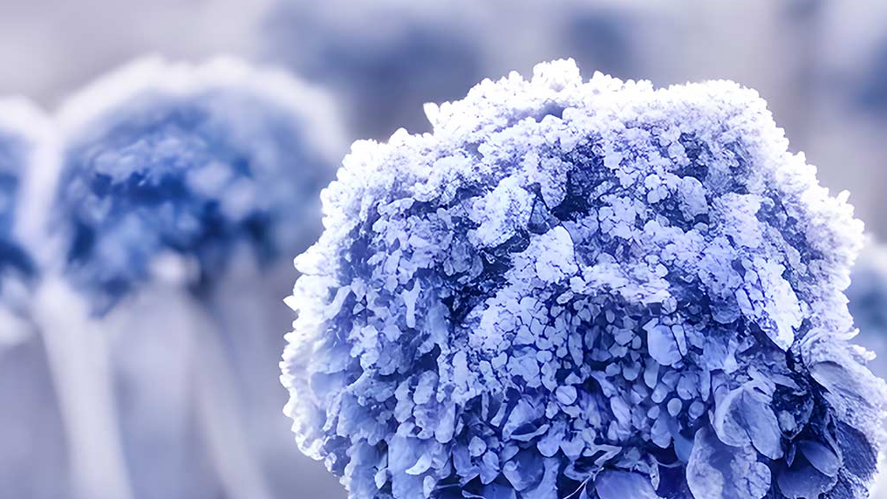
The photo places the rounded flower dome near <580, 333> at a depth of 359 millimeters.
